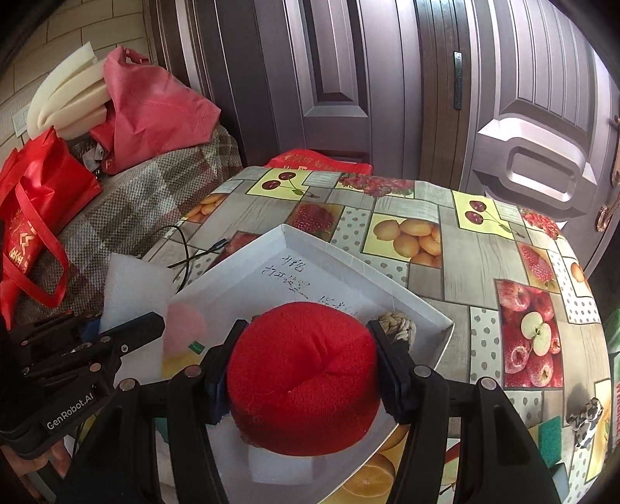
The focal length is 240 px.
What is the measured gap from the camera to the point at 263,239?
315mm

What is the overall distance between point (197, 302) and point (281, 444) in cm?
24.6

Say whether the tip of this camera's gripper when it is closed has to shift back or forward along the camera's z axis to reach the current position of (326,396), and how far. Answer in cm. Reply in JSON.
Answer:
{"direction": "back", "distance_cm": 5.4}

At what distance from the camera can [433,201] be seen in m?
0.400

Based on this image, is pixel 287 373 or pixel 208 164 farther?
pixel 208 164

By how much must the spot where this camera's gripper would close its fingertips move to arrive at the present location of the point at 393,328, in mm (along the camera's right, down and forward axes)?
(85, 29, 93)

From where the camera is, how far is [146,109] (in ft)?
1.167

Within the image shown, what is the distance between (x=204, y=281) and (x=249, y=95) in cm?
63.4

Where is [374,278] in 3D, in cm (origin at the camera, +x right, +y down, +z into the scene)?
(7.4, 1.8, 25.8)

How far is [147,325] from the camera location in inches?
5.02

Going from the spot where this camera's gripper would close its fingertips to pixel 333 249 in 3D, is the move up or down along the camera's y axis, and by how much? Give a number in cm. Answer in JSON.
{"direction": "up", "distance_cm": 5.3}

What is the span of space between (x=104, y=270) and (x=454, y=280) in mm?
654

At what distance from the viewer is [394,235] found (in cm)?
35.2

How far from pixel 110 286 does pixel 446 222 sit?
0.452 meters

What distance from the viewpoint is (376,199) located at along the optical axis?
16.63 inches

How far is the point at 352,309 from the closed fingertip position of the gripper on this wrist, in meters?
0.148

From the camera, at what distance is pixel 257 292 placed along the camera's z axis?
0.979 ft

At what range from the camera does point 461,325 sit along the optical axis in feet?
0.768

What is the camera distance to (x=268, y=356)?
0.082 meters

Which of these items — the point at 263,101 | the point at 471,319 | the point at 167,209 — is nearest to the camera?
the point at 471,319

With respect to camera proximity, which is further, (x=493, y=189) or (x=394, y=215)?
(x=493, y=189)

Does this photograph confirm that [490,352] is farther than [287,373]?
Yes

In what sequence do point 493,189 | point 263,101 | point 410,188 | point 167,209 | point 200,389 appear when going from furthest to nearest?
1. point 263,101
2. point 493,189
3. point 167,209
4. point 410,188
5. point 200,389

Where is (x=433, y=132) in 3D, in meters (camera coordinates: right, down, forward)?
(0.300, -0.311, 0.451)

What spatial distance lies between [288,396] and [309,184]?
0.457 m

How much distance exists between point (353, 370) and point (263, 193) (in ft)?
1.445

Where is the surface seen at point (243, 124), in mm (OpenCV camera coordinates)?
(-194, -421, 624)
